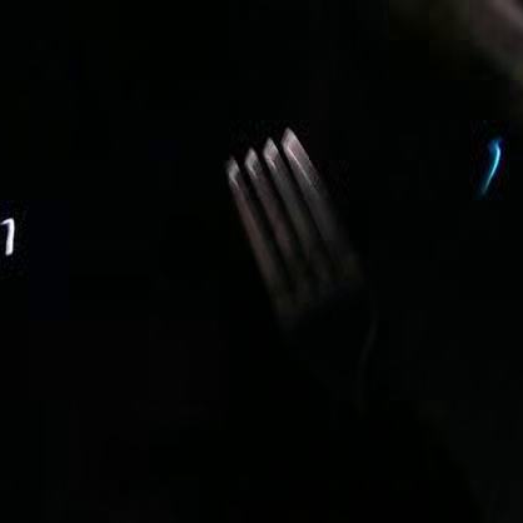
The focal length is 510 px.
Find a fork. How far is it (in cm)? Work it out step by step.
Pixel: (310, 268)
Edges: (268, 290), (358, 257)
Span in pixels = sqrt((358 - 268)**2 + (290 - 257)**2) = 96 px
Physical span ~ 2.2 cm
Depth = focal length * physical span / span in pixels = 510 * 2.2 / 96 = 11.7 cm
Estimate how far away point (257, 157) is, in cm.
13.1
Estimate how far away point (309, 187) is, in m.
0.12
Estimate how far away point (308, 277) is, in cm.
11.4
